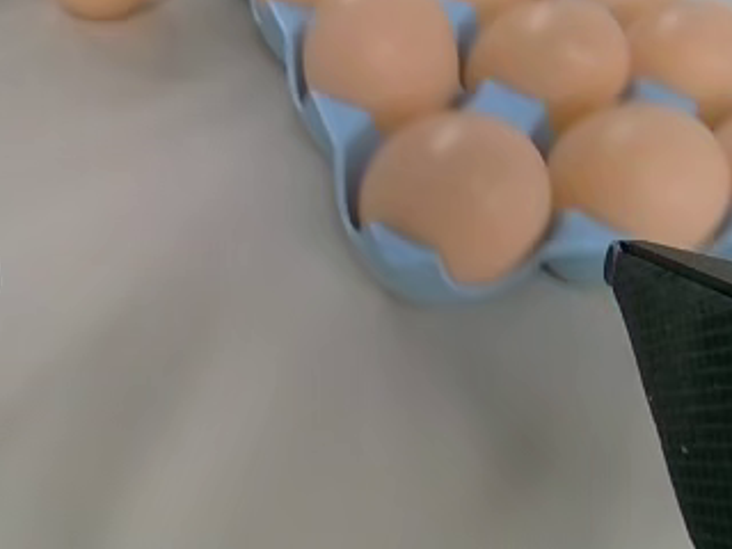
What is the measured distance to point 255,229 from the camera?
0.23 m

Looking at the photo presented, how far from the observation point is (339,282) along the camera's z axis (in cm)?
22.5

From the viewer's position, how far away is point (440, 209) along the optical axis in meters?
0.19

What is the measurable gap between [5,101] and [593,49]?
0.542 feet

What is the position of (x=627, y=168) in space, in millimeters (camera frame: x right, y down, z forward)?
(57, -24, 205)

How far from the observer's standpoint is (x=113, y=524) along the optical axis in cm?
16.2

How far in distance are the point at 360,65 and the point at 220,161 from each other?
0.06 m

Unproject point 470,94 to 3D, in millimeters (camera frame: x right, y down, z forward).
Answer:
(27, -47, 239)

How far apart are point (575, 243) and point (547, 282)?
0.119ft

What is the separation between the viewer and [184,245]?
223 mm

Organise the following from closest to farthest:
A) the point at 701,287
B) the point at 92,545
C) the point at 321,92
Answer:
the point at 701,287 → the point at 92,545 → the point at 321,92

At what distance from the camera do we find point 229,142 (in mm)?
262

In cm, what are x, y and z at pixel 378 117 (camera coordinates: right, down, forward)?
(0.3, -3.8, 22.0)

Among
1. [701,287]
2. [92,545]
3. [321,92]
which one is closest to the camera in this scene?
[701,287]

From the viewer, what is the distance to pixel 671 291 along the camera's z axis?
9.7 centimetres

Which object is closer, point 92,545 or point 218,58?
point 92,545

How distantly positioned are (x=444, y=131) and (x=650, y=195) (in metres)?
0.05

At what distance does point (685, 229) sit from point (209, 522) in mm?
120

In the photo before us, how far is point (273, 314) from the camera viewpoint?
0.21 m

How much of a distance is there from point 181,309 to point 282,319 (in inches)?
0.92

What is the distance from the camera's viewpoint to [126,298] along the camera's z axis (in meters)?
0.20

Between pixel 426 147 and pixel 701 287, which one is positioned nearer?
pixel 701 287
